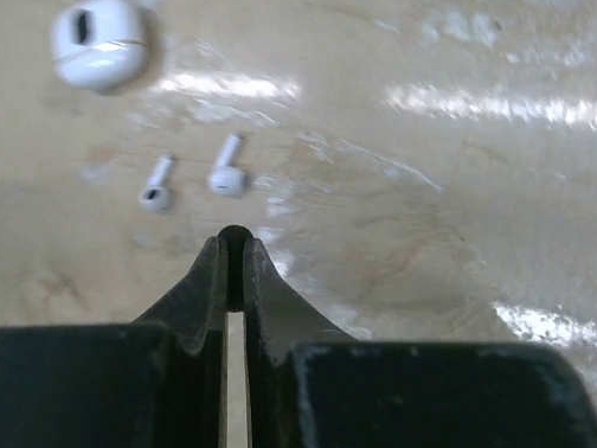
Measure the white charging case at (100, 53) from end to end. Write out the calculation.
Real size ≈ 4.4 cm
Edges: (89, 1), (108, 86)
Size in the image = √((108 - 89)² + (86 - 1)²) = 87 px
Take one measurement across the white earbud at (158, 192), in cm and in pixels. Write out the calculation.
Real size ≈ 3.1 cm
Edges: (149, 210), (175, 159)
Size in the image = √((175 - 149)² + (210 - 159)²) = 57 px
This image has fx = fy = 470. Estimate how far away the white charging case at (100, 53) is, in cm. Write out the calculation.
Distance = focal length · real size / size in the image = 470 · 4.4 / 87 = 23.8 cm
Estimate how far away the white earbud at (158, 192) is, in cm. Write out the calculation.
Distance = focal length · real size / size in the image = 470 · 3.1 / 57 = 25.6 cm
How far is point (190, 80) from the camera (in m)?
0.24
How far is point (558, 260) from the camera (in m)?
0.18
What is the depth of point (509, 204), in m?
0.19
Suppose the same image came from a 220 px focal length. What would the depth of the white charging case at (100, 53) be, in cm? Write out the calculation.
Distance = focal length · real size / size in the image = 220 · 4.4 / 87 = 11.1 cm
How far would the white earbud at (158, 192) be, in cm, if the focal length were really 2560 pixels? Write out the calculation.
Distance = focal length · real size / size in the image = 2560 · 3.1 / 57 = 139.2 cm
